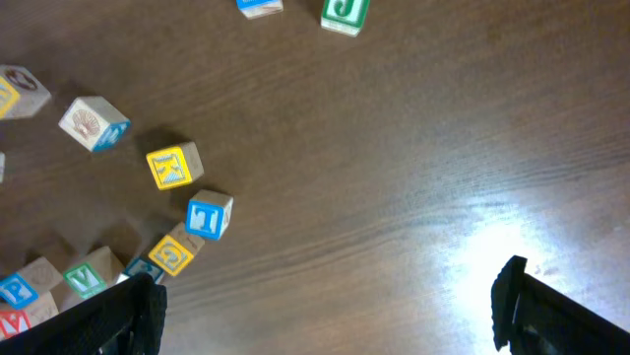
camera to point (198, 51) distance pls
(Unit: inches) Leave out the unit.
10.5

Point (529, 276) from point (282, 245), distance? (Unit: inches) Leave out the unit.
9.8

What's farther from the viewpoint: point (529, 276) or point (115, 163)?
point (115, 163)

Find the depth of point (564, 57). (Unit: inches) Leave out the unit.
10.4

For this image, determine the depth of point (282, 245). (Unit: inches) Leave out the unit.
12.3

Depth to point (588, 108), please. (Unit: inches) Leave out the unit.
10.8

